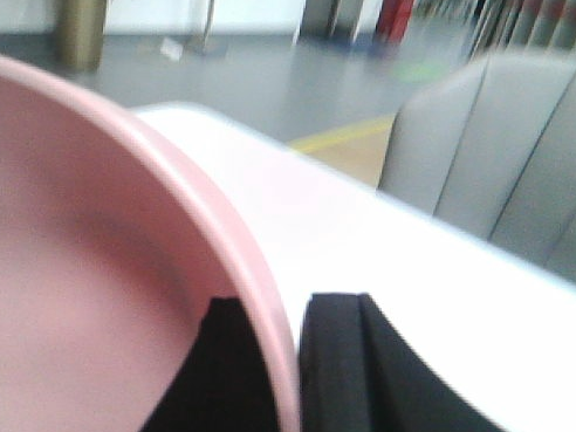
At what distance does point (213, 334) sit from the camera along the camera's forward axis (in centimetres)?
9.9

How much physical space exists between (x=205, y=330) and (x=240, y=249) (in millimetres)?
15

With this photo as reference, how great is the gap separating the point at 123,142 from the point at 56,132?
39 mm

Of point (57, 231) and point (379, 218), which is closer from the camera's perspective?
point (57, 231)

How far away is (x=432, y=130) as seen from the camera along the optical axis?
41.89 inches

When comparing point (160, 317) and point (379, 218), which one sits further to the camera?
point (379, 218)

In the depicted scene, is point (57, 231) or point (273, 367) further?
point (57, 231)

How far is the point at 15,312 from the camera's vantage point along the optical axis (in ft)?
0.53

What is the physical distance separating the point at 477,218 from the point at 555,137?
20.2cm

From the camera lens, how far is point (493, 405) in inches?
17.79

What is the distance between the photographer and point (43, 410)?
163mm

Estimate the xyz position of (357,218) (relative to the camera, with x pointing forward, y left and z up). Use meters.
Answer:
(0.664, -0.080, -0.003)

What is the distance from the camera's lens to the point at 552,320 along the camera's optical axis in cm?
57.1

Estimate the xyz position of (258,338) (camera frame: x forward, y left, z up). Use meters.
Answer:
(0.093, 0.005, -0.019)

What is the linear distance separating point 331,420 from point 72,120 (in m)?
0.09

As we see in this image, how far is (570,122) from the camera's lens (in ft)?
3.35

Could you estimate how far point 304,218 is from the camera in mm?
639

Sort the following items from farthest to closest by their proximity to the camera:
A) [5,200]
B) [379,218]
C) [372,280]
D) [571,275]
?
[571,275], [379,218], [372,280], [5,200]

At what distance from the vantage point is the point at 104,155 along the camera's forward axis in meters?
0.14

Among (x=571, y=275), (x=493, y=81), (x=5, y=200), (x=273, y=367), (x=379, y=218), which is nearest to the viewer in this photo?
(x=273, y=367)

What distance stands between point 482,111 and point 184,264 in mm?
1011

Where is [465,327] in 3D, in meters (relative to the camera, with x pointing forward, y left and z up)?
(0.532, -0.160, -0.100)

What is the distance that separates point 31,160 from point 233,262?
7.5cm
